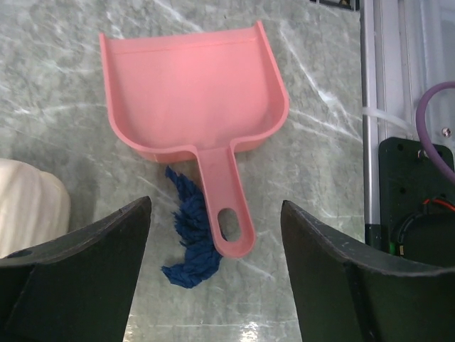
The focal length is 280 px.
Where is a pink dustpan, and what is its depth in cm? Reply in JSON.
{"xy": [202, 96], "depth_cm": 24.3}
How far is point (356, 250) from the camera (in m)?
0.083
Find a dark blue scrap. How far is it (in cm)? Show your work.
Pixel: (201, 263)
Edge pixels: (190, 288), (194, 184)
Span in pixels = sqrt((194 - 190)^2 + (288 - 184)^2) = 104 px
True span: about 7.4 cm
Depth = focal length * true span / span in pixels = 280 * 7.4 / 104 = 19.9 cm
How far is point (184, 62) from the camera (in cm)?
24.9
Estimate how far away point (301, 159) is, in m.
0.244
